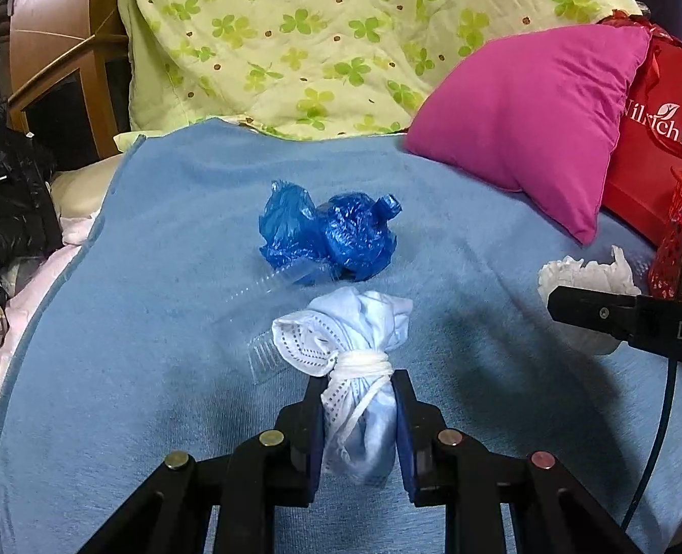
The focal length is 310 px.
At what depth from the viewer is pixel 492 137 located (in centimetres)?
34.8

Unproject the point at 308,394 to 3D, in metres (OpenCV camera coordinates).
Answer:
(-0.011, 0.039, 0.099)

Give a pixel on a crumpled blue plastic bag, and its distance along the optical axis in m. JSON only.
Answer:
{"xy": [328, 233], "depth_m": 0.221}

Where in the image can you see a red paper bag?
(660, 154)

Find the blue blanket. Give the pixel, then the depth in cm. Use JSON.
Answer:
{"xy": [179, 307], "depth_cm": 25.3}

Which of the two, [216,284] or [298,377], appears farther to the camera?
[216,284]

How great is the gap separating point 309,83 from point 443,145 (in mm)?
505

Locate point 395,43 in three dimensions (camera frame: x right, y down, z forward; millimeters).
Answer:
(150, -700, 727)

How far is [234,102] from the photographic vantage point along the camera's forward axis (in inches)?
26.95

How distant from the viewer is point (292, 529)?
11.9 centimetres

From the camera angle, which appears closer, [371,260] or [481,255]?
[371,260]

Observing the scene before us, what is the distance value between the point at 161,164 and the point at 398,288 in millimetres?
497

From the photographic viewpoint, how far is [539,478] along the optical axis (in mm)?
51

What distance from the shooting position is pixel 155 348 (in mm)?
218

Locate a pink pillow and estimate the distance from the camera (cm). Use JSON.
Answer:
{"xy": [534, 119], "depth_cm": 29.5}

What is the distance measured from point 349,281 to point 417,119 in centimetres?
38.9

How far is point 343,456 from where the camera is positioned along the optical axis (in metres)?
0.093

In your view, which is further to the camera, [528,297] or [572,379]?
[528,297]

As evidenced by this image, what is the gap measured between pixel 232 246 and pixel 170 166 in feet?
0.997

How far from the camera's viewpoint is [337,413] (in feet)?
0.320

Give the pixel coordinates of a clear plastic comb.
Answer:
(270,352)

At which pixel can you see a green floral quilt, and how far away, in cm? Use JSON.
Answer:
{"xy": [316, 38], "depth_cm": 71.5}

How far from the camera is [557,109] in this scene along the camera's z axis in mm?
270
